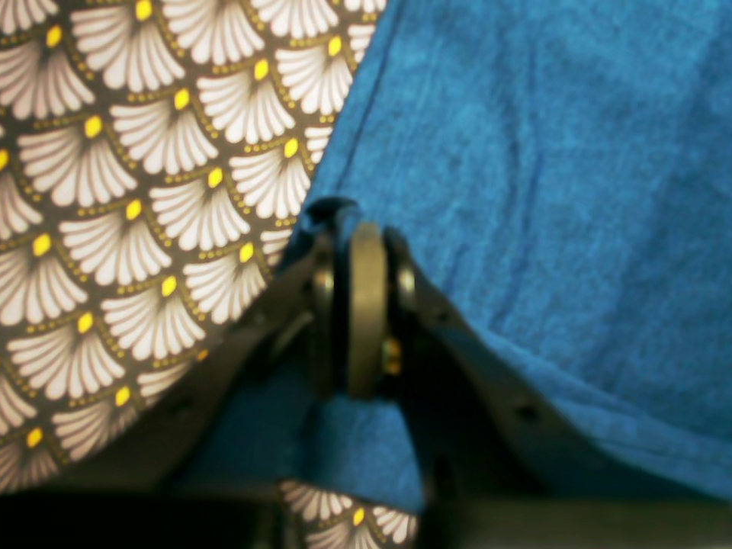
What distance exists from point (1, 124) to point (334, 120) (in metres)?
0.104

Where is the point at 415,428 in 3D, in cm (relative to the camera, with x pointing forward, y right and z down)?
(9.2, 1.1, 3.4)

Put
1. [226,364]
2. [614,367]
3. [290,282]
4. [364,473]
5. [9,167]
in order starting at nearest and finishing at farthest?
[226,364], [290,282], [9,167], [364,473], [614,367]

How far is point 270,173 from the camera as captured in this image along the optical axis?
0.472ft

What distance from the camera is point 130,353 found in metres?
0.135

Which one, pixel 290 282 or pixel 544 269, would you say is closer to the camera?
pixel 290 282

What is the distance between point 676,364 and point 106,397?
23.2 centimetres

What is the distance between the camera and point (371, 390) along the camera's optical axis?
10.2cm

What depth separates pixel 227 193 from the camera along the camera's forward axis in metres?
0.141

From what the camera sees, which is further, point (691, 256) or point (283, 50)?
point (691, 256)

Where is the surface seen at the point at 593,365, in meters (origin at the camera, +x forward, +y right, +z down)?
(0.179, 0.097, 0.039)

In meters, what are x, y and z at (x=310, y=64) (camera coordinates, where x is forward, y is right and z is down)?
(0.145, -0.020, -0.074)

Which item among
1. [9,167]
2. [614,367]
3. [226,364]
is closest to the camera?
[226,364]

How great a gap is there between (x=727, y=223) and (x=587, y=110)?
0.287 ft

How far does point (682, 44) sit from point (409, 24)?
122 millimetres

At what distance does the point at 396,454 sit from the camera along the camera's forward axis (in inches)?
6.29

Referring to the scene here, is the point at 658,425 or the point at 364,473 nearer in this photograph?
the point at 364,473

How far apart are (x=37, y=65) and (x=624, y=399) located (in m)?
0.253

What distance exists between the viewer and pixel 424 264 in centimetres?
15.8

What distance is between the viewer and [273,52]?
0.142 metres

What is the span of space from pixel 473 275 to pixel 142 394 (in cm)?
12.7

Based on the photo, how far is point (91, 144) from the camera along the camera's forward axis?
0.129 metres

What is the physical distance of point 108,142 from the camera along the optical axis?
13.0 centimetres
